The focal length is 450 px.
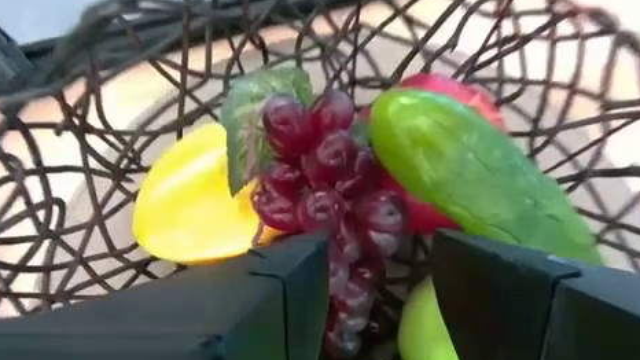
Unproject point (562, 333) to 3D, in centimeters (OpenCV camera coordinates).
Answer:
(3.3, 2.1, 5.9)

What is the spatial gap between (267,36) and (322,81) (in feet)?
0.159

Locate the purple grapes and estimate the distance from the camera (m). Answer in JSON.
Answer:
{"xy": [330, 188], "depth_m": 0.168}

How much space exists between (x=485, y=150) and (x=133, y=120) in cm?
21.3

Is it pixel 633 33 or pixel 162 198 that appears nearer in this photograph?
pixel 162 198

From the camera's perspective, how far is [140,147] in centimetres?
24.8

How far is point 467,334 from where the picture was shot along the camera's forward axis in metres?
0.089

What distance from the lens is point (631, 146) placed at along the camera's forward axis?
0.949ft

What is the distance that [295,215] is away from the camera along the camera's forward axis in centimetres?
17.4

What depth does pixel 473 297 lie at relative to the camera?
0.282 ft

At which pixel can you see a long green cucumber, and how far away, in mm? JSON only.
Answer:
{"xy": [474, 175], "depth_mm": 143}

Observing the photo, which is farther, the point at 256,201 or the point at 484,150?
the point at 256,201

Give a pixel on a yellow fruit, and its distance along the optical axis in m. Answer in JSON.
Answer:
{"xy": [192, 197], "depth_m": 0.202}

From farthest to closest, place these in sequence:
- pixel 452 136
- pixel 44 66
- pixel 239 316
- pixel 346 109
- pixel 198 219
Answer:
pixel 44 66 > pixel 198 219 > pixel 346 109 > pixel 452 136 > pixel 239 316

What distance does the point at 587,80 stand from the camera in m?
0.306

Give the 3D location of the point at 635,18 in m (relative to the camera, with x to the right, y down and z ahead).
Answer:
(0.241, -0.123, 0.325)

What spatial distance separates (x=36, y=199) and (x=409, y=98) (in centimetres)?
21.9

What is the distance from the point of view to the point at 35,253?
0.784ft

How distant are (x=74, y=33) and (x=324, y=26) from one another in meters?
0.149

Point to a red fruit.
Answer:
[470,95]

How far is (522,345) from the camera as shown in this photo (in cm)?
6.9
